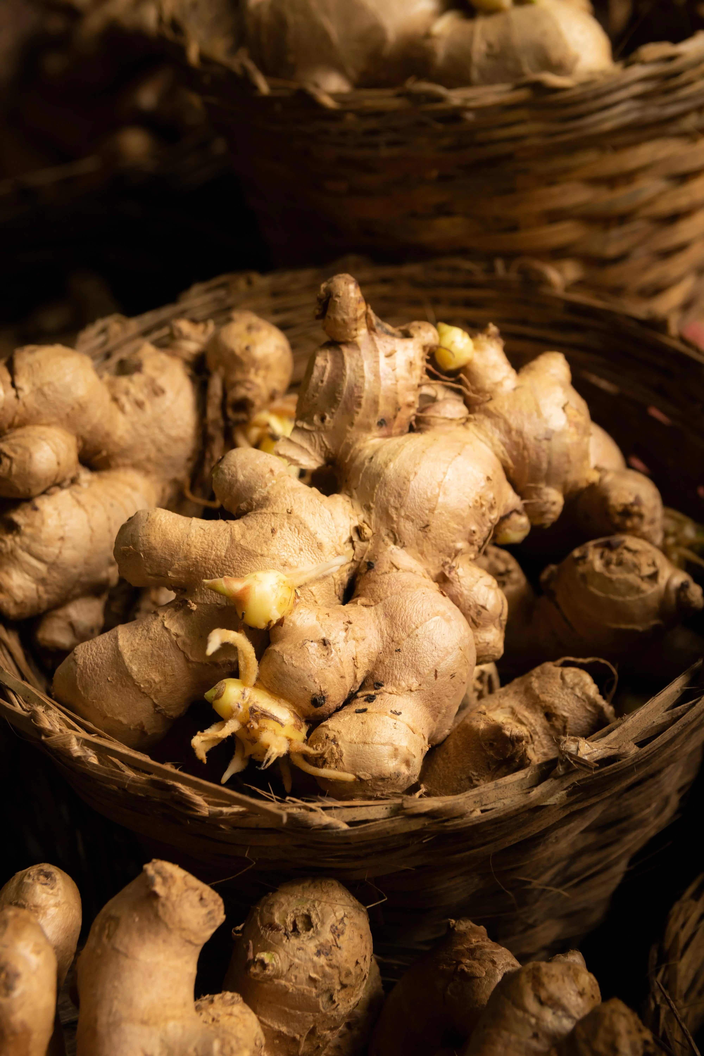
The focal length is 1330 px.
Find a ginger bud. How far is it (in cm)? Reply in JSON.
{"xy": [270, 590], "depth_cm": 38.7}
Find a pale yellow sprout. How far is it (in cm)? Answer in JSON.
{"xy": [252, 718], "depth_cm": 38.2}
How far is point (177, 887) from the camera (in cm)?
34.5
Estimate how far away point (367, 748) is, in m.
0.378
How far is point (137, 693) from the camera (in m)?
0.411
